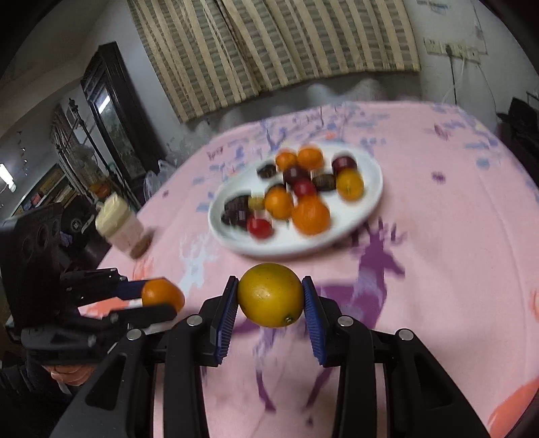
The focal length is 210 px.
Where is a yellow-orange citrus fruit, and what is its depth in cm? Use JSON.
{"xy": [270, 295], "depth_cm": 10.1}
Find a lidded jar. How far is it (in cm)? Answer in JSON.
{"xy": [118, 229], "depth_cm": 30.7}
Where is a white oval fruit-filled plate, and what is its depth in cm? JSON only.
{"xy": [369, 209], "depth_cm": 19.7}
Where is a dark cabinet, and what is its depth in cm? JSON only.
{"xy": [111, 111], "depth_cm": 107.6}
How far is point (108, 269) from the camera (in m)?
0.166
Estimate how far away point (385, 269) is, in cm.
17.8
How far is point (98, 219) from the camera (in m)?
0.301
